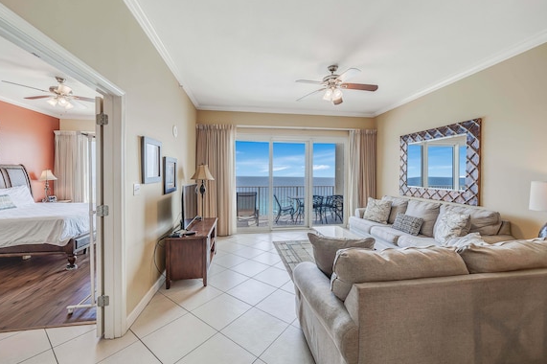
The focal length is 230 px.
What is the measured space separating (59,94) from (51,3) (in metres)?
3.28

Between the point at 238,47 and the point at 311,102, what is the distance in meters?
2.29

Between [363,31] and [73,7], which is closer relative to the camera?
[73,7]

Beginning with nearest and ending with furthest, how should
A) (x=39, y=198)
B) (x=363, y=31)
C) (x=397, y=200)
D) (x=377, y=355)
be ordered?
(x=377, y=355) < (x=363, y=31) < (x=397, y=200) < (x=39, y=198)

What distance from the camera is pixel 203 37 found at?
2506 millimetres

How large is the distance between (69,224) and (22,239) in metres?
0.56

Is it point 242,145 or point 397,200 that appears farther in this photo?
point 242,145

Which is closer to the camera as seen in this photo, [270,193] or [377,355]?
[377,355]

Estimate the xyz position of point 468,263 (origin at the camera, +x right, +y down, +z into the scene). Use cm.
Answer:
(119, 49, 138)

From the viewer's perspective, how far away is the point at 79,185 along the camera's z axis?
5.62 metres

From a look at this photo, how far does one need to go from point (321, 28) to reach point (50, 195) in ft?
21.6

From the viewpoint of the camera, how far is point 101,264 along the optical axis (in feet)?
6.43

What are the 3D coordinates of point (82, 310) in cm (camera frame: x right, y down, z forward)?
(-189, 127, 236)

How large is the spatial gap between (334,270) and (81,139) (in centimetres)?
678

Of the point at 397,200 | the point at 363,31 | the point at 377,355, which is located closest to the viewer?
the point at 377,355

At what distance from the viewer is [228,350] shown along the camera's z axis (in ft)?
6.03

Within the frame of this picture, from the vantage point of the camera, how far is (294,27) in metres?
2.28

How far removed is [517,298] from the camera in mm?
1308

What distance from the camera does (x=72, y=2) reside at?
137 centimetres

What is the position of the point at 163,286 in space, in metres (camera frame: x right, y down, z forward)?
(-1.34, 1.27, 2.88)

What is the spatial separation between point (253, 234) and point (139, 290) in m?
3.01

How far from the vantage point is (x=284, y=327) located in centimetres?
210

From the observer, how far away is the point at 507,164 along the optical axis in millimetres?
2748
